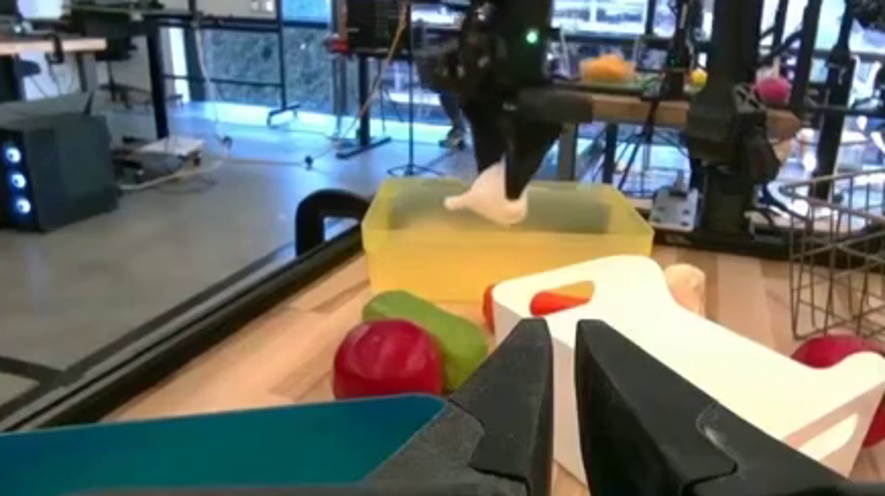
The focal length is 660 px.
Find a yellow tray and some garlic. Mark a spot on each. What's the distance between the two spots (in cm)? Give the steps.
Yellow tray: pixel (454, 242), depth ≈ 56.5 cm
Garlic: pixel (491, 202), depth ≈ 59.4 cm
Gap in the image plane ≈ 4.8 cm
Depth gap = 59.4 − 56.5 = 2.9 cm
Total distance = √(gap in the image plane² + depth gap²) = √(4.8² + 2.9²) = 5.6 cm
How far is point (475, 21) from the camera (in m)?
0.522
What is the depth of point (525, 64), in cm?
53.3
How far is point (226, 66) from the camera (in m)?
4.584
